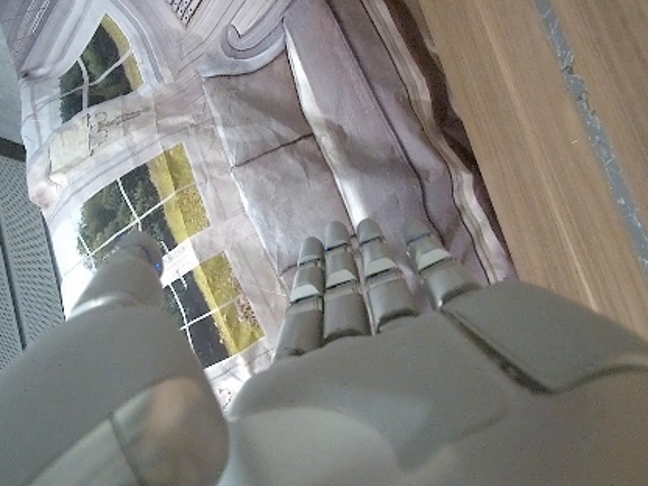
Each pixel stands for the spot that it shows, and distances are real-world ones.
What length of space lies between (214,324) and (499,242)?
1.531ft

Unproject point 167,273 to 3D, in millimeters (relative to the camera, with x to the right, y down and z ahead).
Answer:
(-269, 48, 576)

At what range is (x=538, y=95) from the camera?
347 millimetres

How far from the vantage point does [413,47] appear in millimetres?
574

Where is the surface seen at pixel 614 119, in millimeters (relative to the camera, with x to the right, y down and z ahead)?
(207, -81, 265)

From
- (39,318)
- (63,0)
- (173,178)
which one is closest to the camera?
(173,178)

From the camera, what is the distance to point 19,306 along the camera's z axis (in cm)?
124.8

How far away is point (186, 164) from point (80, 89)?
34.7 cm

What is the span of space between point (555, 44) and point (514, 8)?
0.213ft

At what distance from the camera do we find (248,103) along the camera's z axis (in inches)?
24.09

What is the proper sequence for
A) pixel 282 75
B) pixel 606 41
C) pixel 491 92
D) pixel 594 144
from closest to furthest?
pixel 606 41
pixel 594 144
pixel 491 92
pixel 282 75

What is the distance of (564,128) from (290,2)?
458mm

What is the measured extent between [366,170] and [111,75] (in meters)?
0.566

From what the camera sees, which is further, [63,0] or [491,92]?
[63,0]

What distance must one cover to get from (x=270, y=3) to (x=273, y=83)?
11.1 cm

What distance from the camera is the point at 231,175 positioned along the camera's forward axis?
0.564 meters

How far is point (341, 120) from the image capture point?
59.2cm

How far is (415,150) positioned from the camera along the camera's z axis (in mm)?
563

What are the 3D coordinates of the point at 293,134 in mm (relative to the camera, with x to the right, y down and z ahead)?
(-53, -166, 585)

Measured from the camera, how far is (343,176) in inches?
21.88

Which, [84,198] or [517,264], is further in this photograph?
[84,198]

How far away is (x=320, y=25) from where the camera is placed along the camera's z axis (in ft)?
1.876
